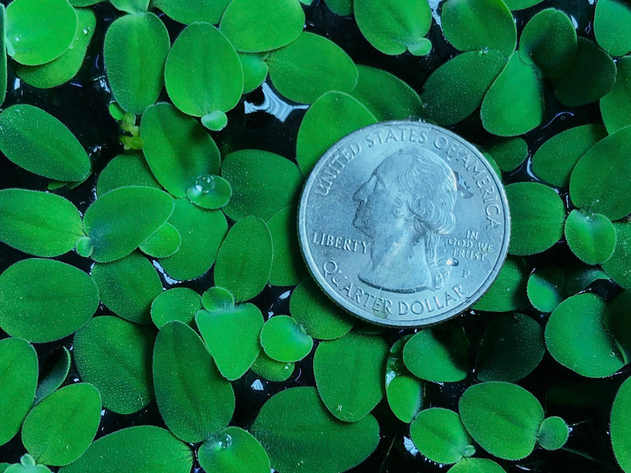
Find the true width of the rounded green leaf @ (190, 385). (in cm) Reply in plain English.
=> Maybe 0.8 cm.
I'm about to grab the silver quarter coin @ (404, 223). How wide is it? (in cm) Reply in plain English.
=> 2.4 cm, roughly.
From this photo, how wide is the dark green leaf @ (116, 361)? (in cm) Reply in plain English.
=> About 0.9 cm across.
From end to end, how long is the rounded green leaf @ (190, 385)? (in cm) Reply in plain English.
=> I'd say 1.4 cm.
dist the dark green leaf @ (116, 361) to the rounded green leaf @ (190, 385)? (in cm) Reply in plain English.
=> Straight line: 0.9 cm.
Find the distance between the rounded green leaf @ (190, 385) and the camera. (in cm) Reply in plain English.
=> Somewhere near 9.6 cm.
